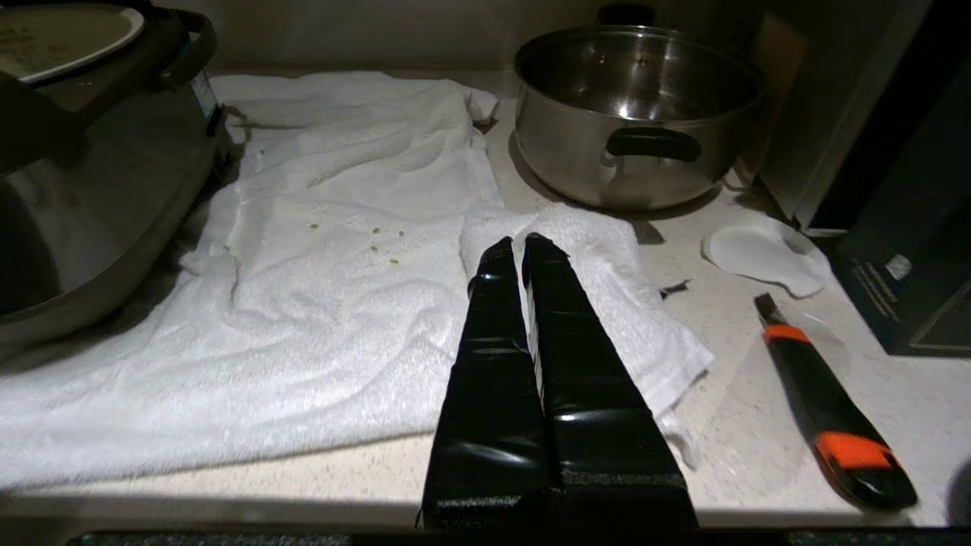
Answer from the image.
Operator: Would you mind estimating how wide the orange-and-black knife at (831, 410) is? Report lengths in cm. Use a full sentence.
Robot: The width of the orange-and-black knife at (831, 410) is 4.0 centimeters.
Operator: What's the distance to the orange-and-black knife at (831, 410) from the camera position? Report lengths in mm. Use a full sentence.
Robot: The camera is separated from the orange-and-black knife at (831, 410) by 332 millimeters.
